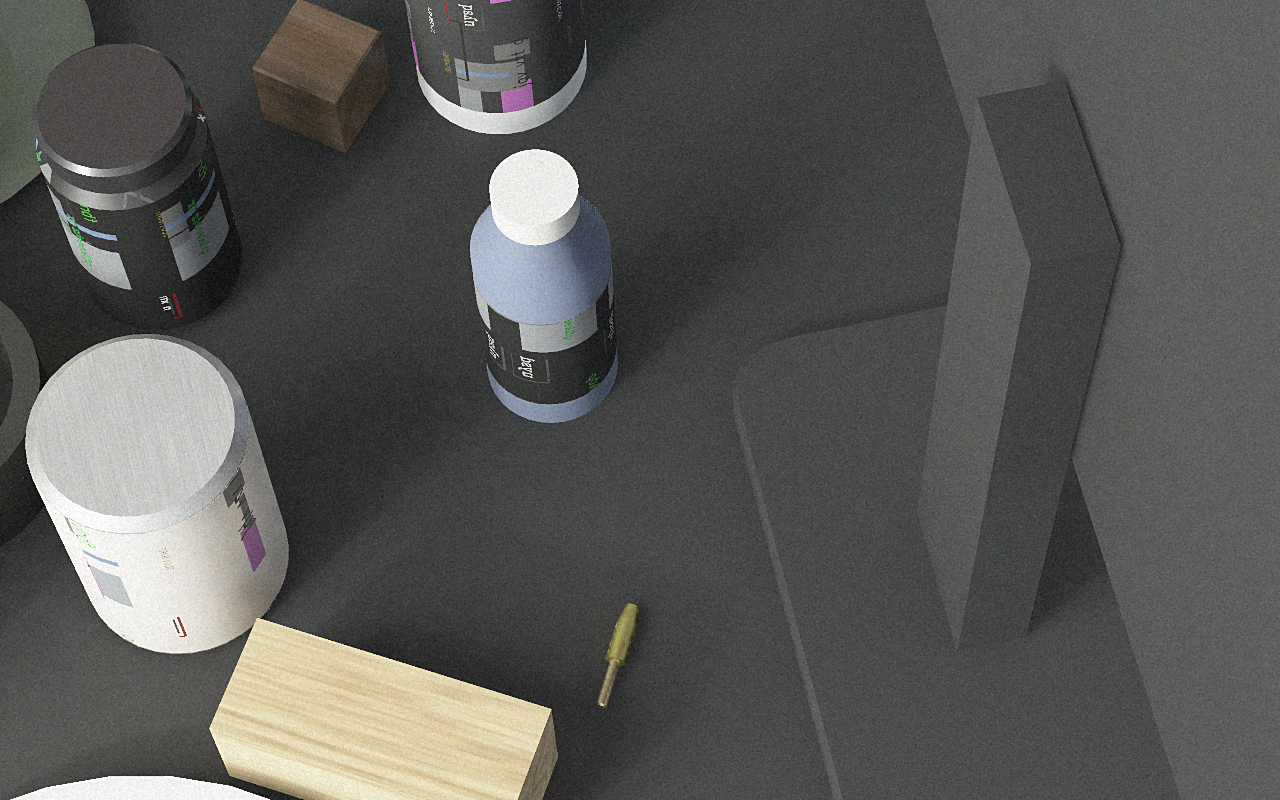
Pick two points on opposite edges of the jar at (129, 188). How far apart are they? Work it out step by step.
Actual size ≈ 6.0 cm
Opposite edges: (59, 216), (216, 155)
Size in the image = √((216 − 59)² + (216 − 155)²) = 168 px
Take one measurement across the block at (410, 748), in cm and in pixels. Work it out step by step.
Actual size ≈ 11.4 cm
Opposite edges: (225, 691), (545, 790)
Size in the image = √((545 − 225)² + (790 − 691)²) = 335 px
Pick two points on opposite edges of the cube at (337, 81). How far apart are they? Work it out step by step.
Actual size ≈ 5.1 cm
Opposite edges: (264, 50), (379, 99)
Size in the image = √((379 − 264)² + (99 − 50)²) = 125 px
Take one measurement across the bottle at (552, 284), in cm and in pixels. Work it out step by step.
Actual size ≈ 4.7 cm
Opposite edges: (476, 292), (612, 279)
Size in the image = √((612 − 476)² + (292 − 279)²) = 137 px
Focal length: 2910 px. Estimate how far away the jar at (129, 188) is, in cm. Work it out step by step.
Depth = focal length × actual size ÷ size in the image = 2910 × 6.0 ÷ 168 = 103.9 cm
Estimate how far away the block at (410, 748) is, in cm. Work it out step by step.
Depth = focal length × actual size ÷ size in the image = 2910 × 11.4 ÷ 335 = 99.0 cm
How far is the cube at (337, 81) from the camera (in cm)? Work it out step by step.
Depth = focal length × actual size ÷ size in the image = 2910 × 5.1 ÷ 125 = 118.7 cm
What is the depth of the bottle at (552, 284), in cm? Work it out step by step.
Depth = focal length × actual size ÷ size in the image = 2910 × 4.7 ÷ 137 = 99.8 cm
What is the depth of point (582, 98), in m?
1.144
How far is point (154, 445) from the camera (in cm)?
95.4
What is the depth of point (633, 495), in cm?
106.4
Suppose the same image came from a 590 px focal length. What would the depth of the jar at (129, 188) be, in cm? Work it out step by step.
Depth = focal length × actual size ÷ size in the image = 590 × 6.0 ÷ 168 = 21.1 cm
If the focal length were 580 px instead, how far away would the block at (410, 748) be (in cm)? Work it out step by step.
Depth = focal length × actual size ÷ size in the image = 580 × 11.4 ÷ 335 = 19.7 cm
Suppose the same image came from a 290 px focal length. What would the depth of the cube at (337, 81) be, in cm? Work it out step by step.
Depth = focal length × actual size ÷ size in the image = 290 × 5.1 ÷ 125 = 11.8 cm
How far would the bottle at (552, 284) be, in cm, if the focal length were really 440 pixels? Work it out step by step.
Depth = focal length × actual size ÷ size in the image = 440 × 4.7 ÷ 137 = 15.1 cm
